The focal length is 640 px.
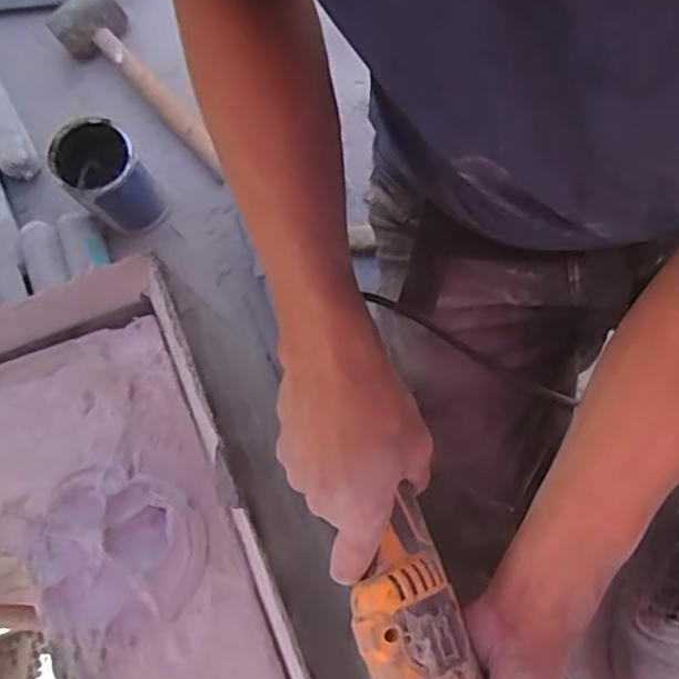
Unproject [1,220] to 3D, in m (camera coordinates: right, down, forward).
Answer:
(-0.436, -0.152, 0.925)

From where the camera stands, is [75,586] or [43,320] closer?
[75,586]

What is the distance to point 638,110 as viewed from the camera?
26.2cm

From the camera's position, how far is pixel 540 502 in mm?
387

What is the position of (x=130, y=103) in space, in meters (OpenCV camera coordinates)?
(-0.309, -0.357, 1.060)

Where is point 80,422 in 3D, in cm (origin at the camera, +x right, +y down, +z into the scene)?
(-17.5, 6.0, 46.9)

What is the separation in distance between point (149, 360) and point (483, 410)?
25.7cm

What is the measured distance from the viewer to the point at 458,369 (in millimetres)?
508

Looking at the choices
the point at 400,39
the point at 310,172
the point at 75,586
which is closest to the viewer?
the point at 400,39

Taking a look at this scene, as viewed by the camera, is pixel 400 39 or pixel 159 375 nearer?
pixel 400 39

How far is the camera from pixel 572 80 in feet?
0.856

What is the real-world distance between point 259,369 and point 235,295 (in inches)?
4.46

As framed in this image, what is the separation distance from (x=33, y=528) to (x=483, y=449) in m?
0.328

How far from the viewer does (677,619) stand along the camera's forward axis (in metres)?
0.653

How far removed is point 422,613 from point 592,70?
0.294m

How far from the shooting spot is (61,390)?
1.564 feet

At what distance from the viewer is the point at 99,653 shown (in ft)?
1.387

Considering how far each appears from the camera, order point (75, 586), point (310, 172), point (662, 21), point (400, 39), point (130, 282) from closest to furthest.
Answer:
1. point (662, 21)
2. point (400, 39)
3. point (310, 172)
4. point (75, 586)
5. point (130, 282)

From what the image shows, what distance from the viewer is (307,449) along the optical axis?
381 mm

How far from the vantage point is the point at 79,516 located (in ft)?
1.453

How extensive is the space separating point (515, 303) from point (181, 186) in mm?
615

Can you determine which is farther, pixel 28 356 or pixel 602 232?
pixel 28 356

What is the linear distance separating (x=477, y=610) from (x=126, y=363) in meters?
0.292
